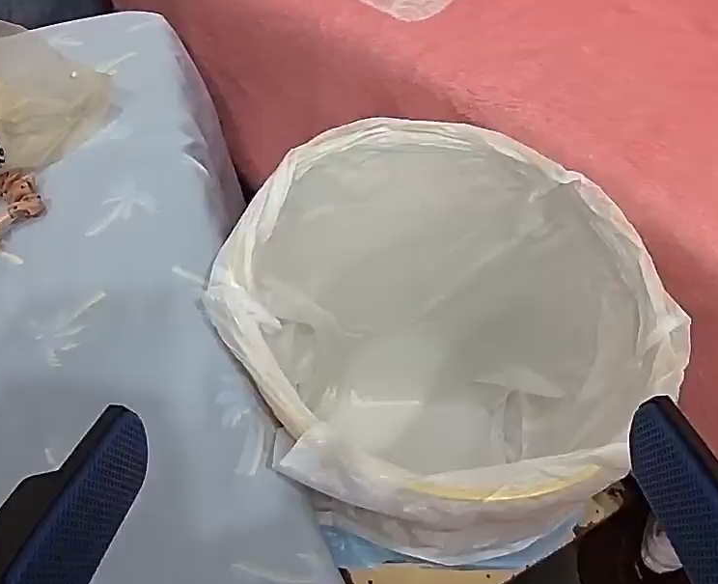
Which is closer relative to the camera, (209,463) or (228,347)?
(209,463)

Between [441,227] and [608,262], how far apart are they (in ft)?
0.417

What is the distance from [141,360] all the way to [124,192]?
127mm

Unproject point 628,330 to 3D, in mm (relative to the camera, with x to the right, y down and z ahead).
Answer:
(157, 24, 325)

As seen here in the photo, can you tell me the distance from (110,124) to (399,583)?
0.414 metres

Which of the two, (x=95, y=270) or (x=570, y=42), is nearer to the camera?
(x=95, y=270)

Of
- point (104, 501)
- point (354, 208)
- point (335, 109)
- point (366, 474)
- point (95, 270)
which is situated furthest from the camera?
point (335, 109)

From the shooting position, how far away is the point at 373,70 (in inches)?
16.64

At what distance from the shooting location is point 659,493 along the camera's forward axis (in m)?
0.094

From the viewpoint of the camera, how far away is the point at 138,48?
18.31 inches

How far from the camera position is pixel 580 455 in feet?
0.802

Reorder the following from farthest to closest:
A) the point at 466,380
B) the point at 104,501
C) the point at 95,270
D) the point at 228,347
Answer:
the point at 466,380
the point at 95,270
the point at 228,347
the point at 104,501

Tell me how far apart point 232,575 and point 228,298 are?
12.7cm

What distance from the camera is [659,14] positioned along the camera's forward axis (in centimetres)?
48.6

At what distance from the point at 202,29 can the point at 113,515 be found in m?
0.549

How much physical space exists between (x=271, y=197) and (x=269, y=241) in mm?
25

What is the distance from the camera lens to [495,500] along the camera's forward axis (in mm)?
233

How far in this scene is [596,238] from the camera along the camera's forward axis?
35.3 cm

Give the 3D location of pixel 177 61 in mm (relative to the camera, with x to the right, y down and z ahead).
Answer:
(-156, -191, 462)

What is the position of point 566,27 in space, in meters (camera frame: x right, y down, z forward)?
(0.173, -0.221, 0.447)

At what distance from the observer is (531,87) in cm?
38.6

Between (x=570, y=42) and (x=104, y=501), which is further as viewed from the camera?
(x=570, y=42)

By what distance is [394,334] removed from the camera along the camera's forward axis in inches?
20.29
